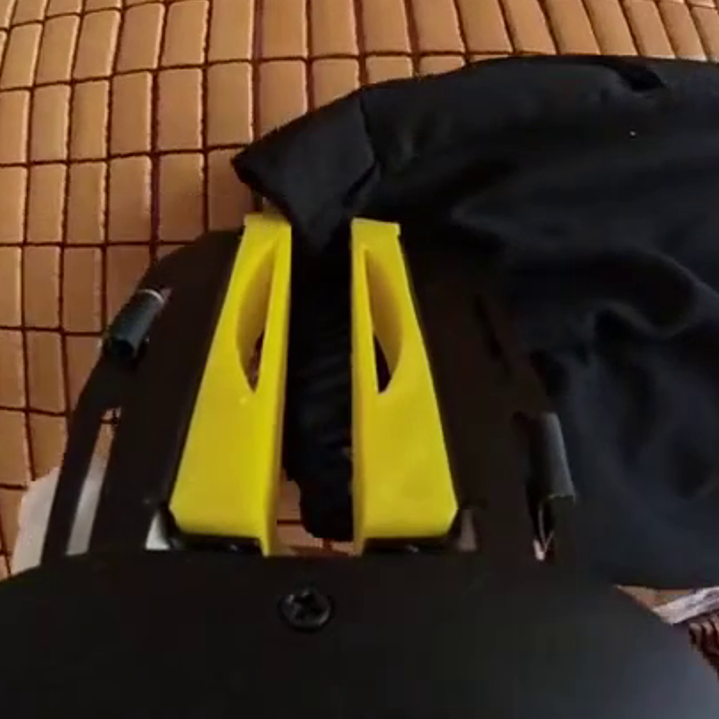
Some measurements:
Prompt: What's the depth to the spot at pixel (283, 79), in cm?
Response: 20.7 centimetres.

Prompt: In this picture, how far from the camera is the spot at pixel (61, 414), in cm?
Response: 23.1 centimetres.

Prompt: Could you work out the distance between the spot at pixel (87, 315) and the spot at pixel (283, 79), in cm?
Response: 15.0 centimetres.

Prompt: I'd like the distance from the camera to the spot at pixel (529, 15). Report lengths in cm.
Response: 20.8 centimetres.

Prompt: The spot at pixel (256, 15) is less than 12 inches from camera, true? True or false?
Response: True.

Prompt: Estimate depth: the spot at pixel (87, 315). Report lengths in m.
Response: 0.221 metres.

